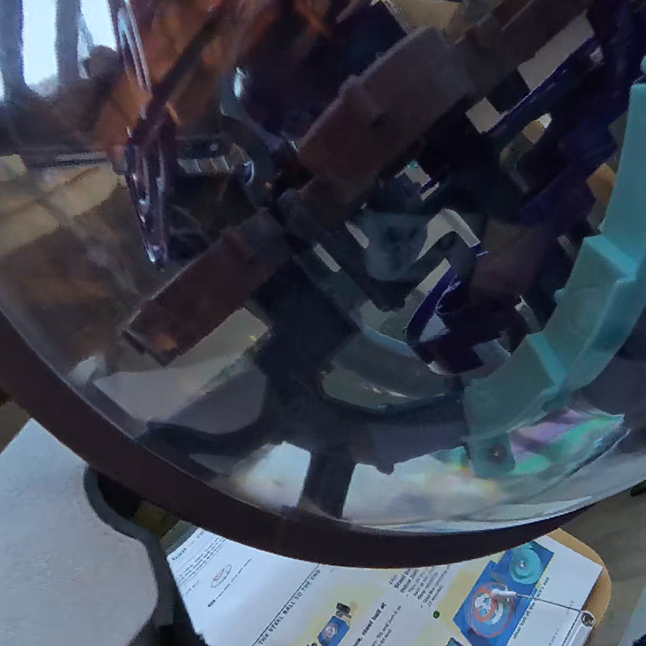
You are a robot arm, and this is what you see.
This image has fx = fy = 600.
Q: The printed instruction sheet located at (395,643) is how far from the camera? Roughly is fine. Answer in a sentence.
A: It's 21 inches away.
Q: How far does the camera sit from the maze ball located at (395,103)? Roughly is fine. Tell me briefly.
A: Approximately 3 inches.
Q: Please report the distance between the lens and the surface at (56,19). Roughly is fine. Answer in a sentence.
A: It's roughly 3 inches from the lens.
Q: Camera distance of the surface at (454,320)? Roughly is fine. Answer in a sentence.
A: It's about 3 inches away.
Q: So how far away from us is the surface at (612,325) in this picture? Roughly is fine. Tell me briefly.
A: Depth: 3 inches.
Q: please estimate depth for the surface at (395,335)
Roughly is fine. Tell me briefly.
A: Depth: 3 inches.
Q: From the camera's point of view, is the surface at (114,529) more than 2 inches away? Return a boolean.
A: True
